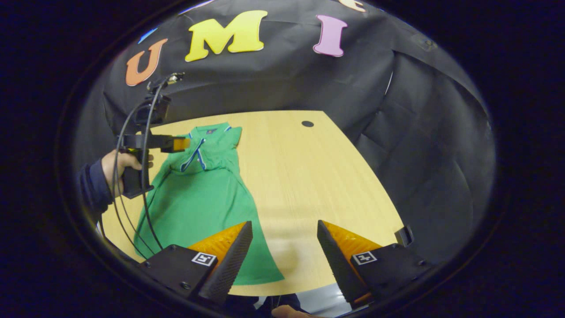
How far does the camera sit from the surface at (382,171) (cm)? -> 77.1 cm
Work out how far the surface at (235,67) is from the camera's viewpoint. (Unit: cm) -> 44.0 cm
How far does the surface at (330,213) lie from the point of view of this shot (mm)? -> 295 mm
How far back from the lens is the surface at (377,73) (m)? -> 0.485 m
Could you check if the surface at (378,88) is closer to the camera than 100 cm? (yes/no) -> yes
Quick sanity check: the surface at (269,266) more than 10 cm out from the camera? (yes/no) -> yes
